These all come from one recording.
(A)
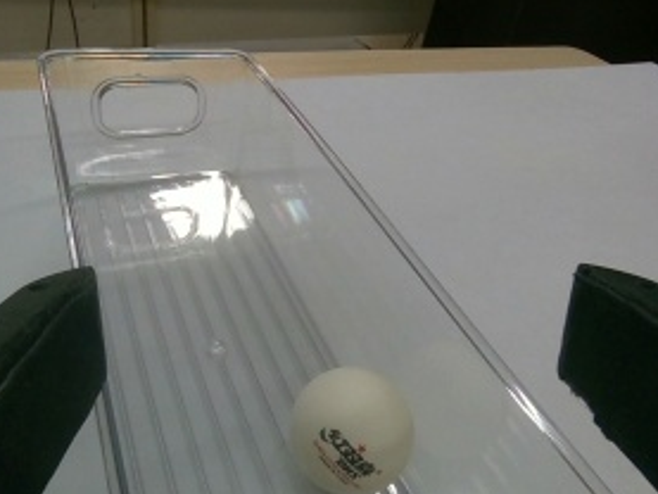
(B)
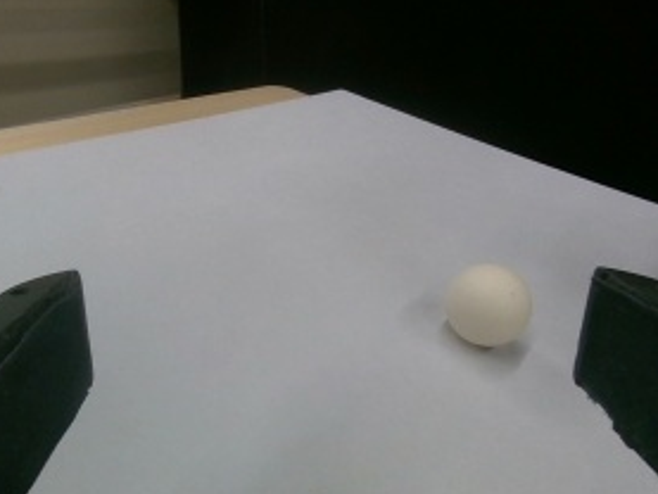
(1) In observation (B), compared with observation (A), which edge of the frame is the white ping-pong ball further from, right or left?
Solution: left
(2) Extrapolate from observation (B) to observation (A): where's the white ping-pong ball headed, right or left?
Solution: left
